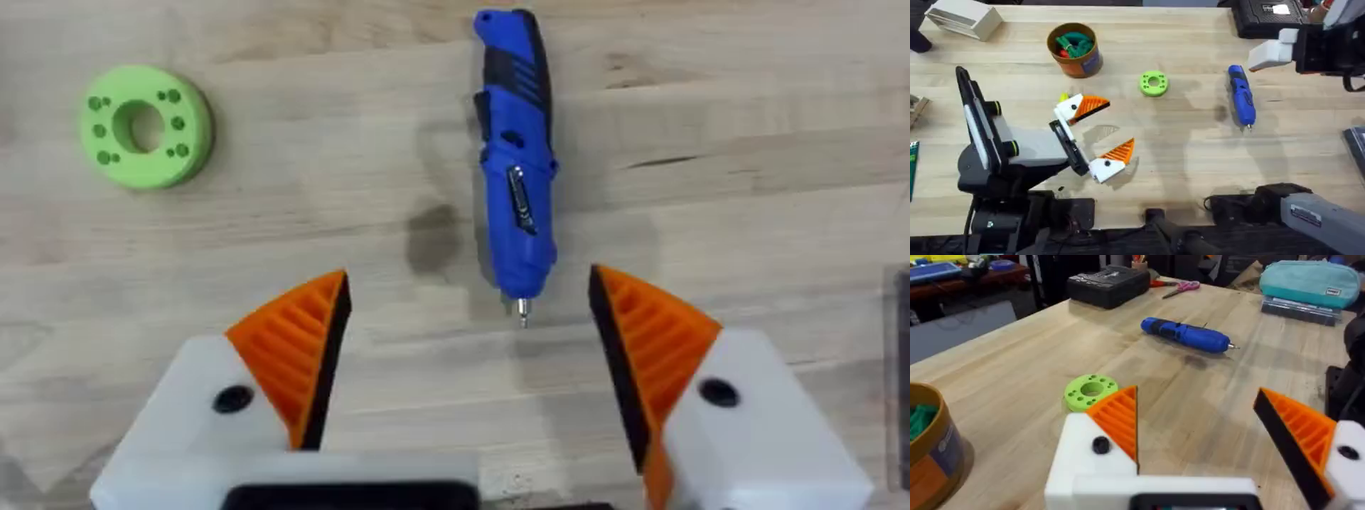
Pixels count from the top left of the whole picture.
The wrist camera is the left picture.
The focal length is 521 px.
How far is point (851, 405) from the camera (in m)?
0.425
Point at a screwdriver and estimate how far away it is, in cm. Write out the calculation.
Location: (514, 157)
Edge pixels: (480, 168), (556, 162)
Apparent span = √((556 − 480)² + (168 − 162)²) = 76 px
True span ≈ 5.3 cm
Depth = focal length × true span / apparent span = 521 × 5.3 / 76 = 36.3 cm
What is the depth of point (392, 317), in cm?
41.4
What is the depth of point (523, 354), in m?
0.419
